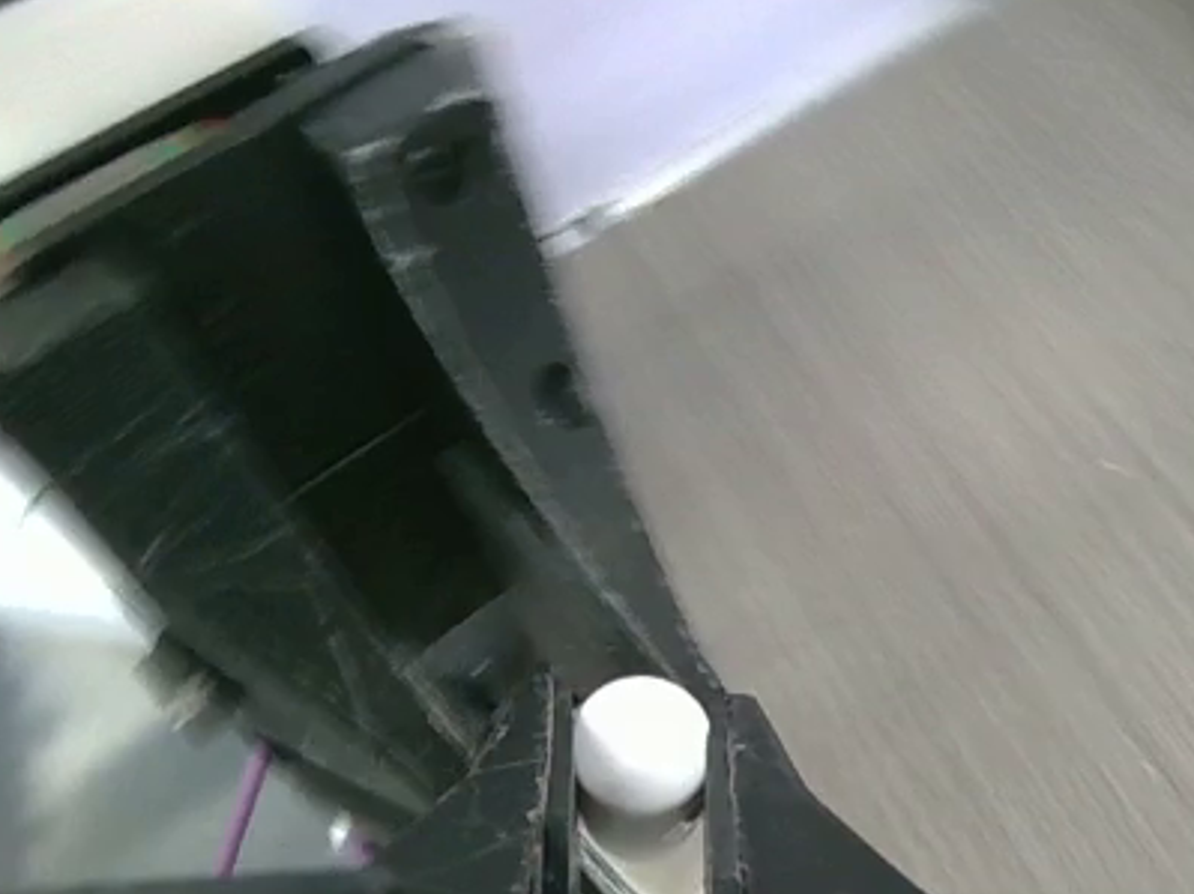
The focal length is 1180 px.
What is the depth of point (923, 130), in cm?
59.1
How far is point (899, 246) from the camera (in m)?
0.57
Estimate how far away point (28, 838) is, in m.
0.58
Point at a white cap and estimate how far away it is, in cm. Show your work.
Location: (644, 725)
Opposite edges: (641, 677), (641, 820)
Size in the image = 820 - 677 = 143 px
Real size: about 1.8 cm
Depth = focal length * real size / size in the image = 1180 * 1.8 / 143 = 14.9 cm
